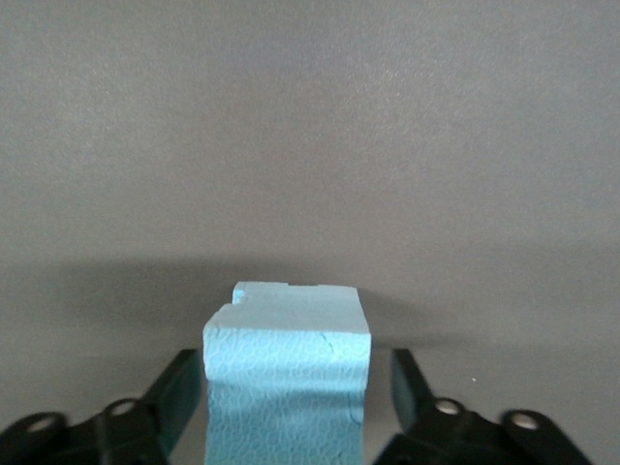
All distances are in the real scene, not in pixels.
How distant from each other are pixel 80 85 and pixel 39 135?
3.1cm

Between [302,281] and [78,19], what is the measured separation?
0.162 metres

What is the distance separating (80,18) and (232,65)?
0.073 metres

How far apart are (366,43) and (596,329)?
18.9cm

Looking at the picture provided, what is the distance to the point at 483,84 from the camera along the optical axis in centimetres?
17.9

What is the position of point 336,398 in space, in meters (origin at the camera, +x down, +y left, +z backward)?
(0.057, -0.008, -0.129)

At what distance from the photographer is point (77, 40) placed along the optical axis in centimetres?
17.4

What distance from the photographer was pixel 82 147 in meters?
0.180

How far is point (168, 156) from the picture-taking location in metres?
0.181

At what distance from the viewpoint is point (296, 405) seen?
0.129 meters

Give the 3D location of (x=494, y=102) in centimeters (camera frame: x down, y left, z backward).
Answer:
(-6.4, -8.8, -18.0)

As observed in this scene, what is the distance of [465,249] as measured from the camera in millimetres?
189

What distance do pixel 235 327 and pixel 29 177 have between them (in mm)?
138

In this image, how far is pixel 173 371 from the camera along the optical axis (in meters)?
0.133

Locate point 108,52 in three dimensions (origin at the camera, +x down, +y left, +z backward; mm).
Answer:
(-85, 96, -175)

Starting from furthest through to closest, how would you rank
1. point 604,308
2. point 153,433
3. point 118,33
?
point 604,308, point 118,33, point 153,433

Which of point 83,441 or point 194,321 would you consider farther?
point 194,321

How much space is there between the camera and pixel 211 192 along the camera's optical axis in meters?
0.183

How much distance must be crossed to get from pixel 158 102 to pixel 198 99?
1.9 centimetres

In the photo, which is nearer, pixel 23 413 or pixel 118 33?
pixel 118 33

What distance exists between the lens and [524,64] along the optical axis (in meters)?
0.179

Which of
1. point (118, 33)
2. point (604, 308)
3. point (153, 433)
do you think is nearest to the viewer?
point (153, 433)
